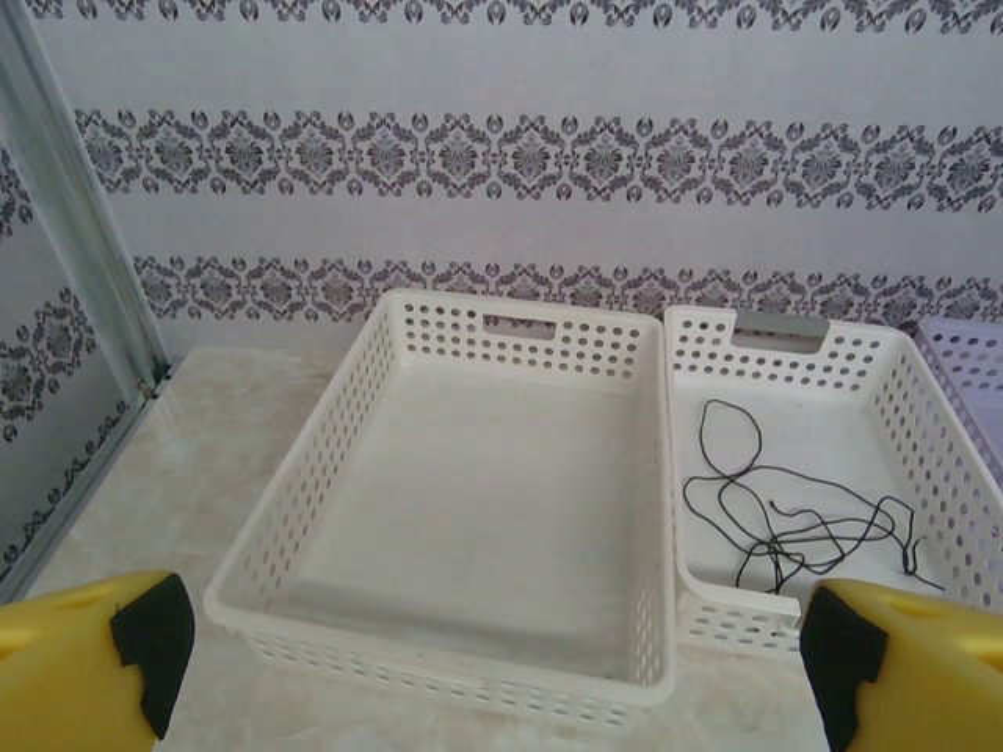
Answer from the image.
Does the white basket at <458, 533> fit in 11 cm of space side to side? Return JSON. -> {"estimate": false}
Please compare the white basket at <458, 533> and the lilac basket at <963, 351> and say which is nearer to the camera. Return JSON. -> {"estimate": "white basket"}
